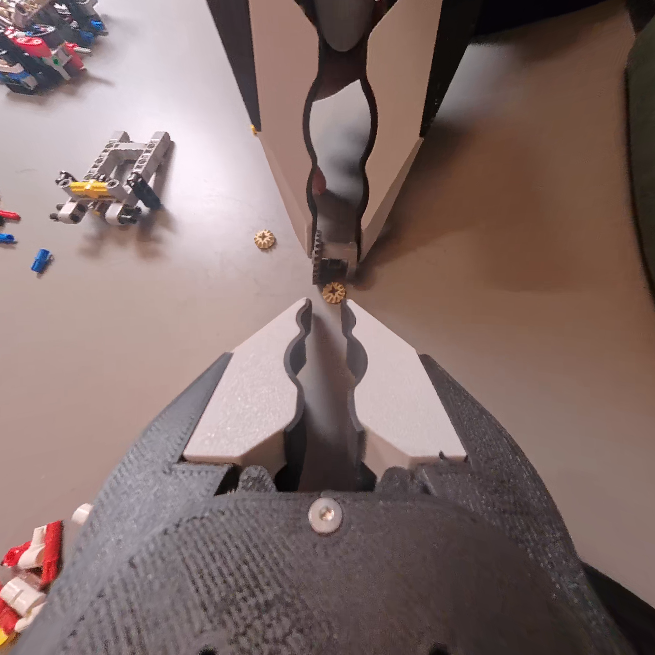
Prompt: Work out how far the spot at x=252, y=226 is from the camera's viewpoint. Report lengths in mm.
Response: 179

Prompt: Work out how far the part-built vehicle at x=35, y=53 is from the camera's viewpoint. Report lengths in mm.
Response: 215

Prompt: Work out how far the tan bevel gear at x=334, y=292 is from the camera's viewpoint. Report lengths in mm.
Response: 160

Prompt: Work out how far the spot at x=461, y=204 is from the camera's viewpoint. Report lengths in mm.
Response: 169

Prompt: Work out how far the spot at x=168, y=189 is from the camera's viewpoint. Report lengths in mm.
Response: 193

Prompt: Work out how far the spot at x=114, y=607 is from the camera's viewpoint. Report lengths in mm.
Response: 40

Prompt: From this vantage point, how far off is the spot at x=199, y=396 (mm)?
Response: 79

